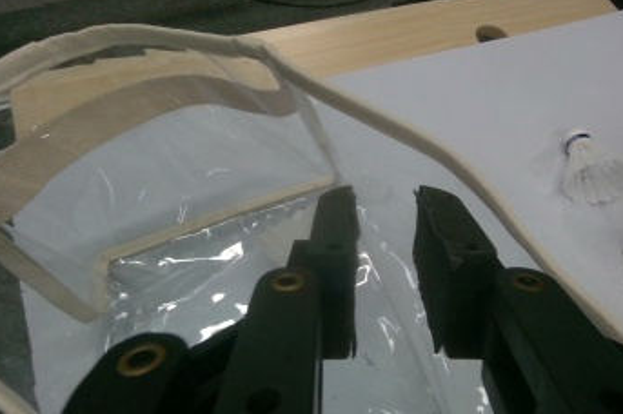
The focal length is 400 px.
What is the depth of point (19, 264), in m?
0.20
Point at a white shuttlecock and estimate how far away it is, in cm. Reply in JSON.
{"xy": [600, 178], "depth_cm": 40.9}
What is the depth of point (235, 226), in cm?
33.4
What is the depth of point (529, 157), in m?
0.42
